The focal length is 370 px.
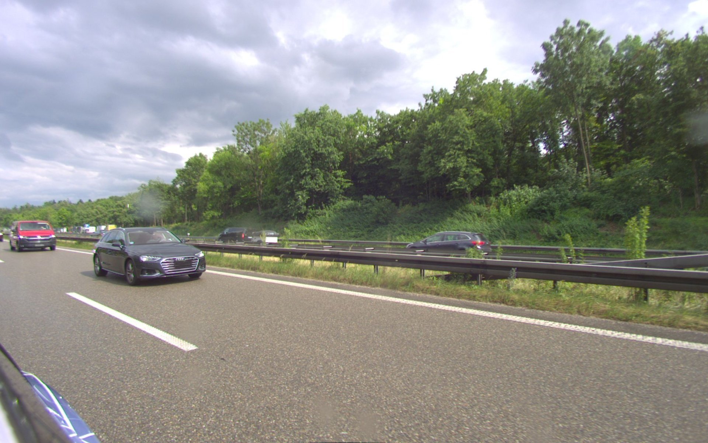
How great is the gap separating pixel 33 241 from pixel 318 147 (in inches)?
1245

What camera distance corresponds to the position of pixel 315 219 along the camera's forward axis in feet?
163

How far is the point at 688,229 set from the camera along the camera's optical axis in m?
23.7

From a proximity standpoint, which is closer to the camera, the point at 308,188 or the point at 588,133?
the point at 588,133

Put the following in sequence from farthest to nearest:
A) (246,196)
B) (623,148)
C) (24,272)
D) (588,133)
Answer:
1. (246,196)
2. (623,148)
3. (588,133)
4. (24,272)

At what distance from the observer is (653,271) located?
5.60 m

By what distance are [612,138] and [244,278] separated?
45.8m

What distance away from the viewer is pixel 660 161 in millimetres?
32095

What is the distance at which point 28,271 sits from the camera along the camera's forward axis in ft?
42.2

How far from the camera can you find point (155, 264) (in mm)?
10247

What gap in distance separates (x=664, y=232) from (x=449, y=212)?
16531 mm

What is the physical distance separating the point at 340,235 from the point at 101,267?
32895 millimetres

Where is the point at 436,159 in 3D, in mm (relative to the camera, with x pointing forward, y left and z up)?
(35899, -8613, 5761)

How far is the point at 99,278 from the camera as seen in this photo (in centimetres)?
1066

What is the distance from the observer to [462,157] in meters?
34.0

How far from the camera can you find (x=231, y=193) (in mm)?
74019

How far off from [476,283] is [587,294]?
202cm

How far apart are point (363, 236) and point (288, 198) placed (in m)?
15.1

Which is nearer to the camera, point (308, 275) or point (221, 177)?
point (308, 275)

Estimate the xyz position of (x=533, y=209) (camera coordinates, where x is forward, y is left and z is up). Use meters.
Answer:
(31.50, -15.85, 0.90)

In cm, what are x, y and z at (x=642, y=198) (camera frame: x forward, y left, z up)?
(2948, -2354, 167)

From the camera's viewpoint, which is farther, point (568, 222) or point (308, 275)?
point (568, 222)

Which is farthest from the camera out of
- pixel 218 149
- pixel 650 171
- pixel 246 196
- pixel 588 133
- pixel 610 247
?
pixel 218 149
